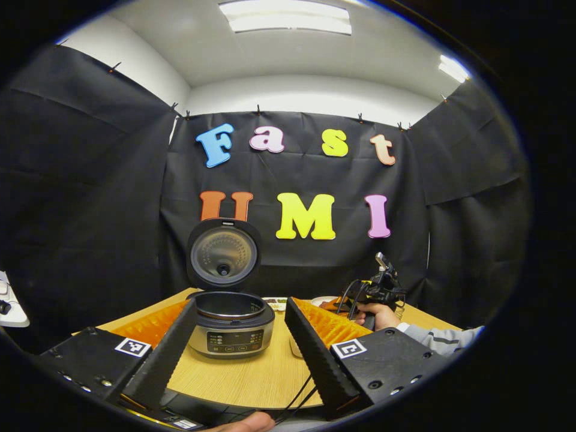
**Between the rice cooker at <231, 327> and the surface at <386, 203>, which is nearer the lens? Return JSON.**
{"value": "rice cooker at <231, 327>"}

**Please tell me the depth of the surface at <328, 103> as seen from the camera. Report lengths in centimetres. Return JSON.**
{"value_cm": 140.3}

**Camera distance of the surface at <147, 92>, in centimetres? Return JSON.**
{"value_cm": 68.7}

